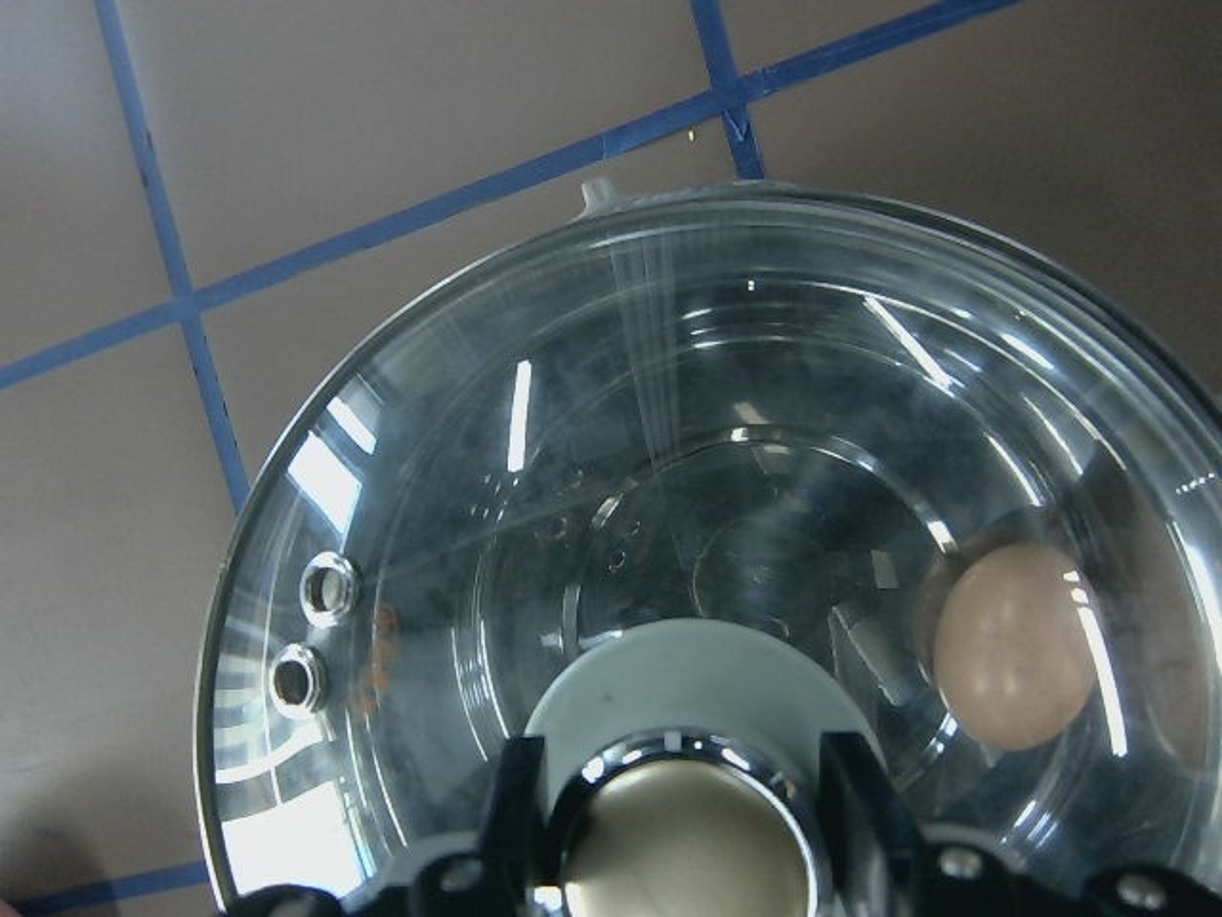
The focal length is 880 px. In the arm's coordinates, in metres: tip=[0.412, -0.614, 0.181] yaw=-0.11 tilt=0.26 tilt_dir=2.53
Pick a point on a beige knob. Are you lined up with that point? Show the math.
Beige knob: at (680, 841)
Going straight down, the gripper lands at: (682, 784)
Offset right in the picture ~ 0.003 m
Offset up in the picture ~ -0.002 m
Picture right, in the arm's axes = (cos(yaw), sin(yaw)) = (cos(-0.11), sin(-0.11)) = (0.994, -0.110)
Picture up, in the arm's axes = (-sin(yaw), cos(yaw)) = (0.110, 0.994)
Move = offset right * picture right + offset up * picture up = 0.003 * (0.994, -0.110) + (-0.002) * (0.110, 0.994) = (0.003, -0.002) m
Goal = tip + move = (0.412, -0.614) + (0.003, -0.002) = (0.415, -0.616) m
Length of the move = sqrt(0.003**2 + (-0.002)**2) = 0.004 m
Lined up (within 0.02 m)? 0.004 < 0.02, so yes
